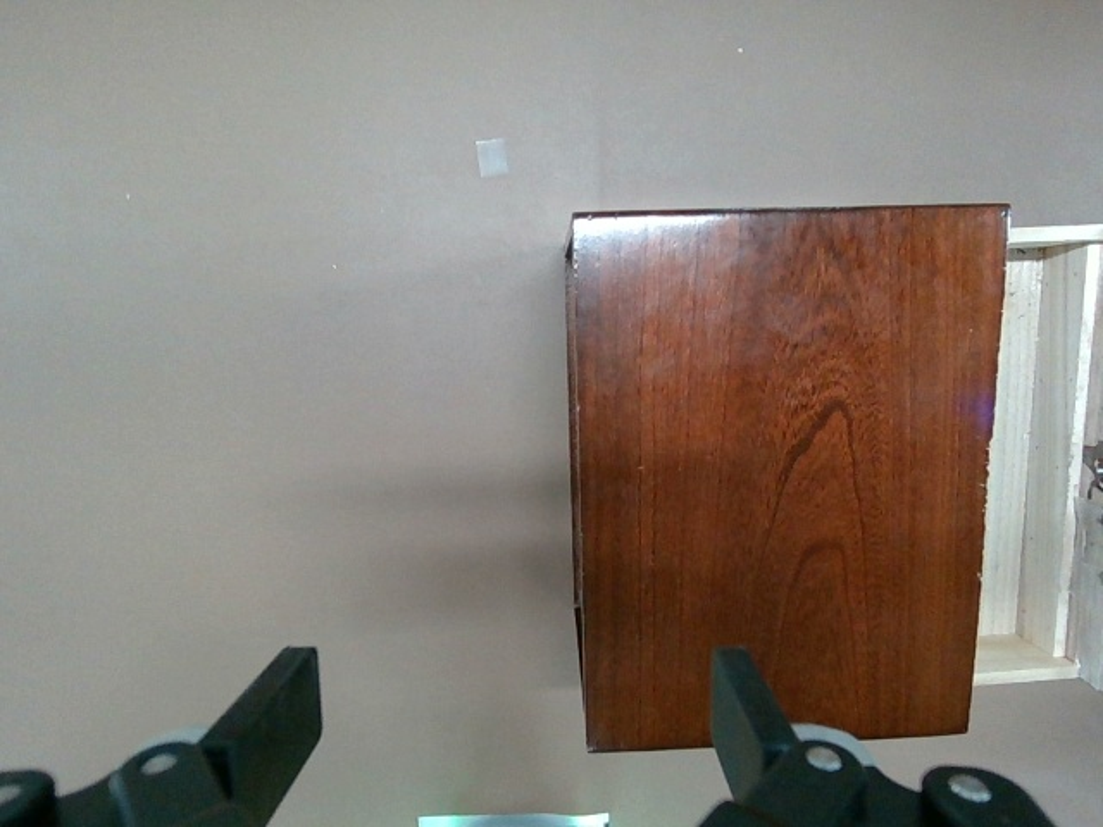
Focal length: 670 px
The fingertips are 45 centimetres off the table.
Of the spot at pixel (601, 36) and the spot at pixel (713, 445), the spot at pixel (601, 36) is lower.
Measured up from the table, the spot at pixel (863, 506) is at 21 centimetres.
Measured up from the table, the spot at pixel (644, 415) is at 21 centimetres.
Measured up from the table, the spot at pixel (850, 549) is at 21 centimetres.
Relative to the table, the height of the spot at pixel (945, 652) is 21 centimetres.
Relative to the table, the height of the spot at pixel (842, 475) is 21 centimetres.
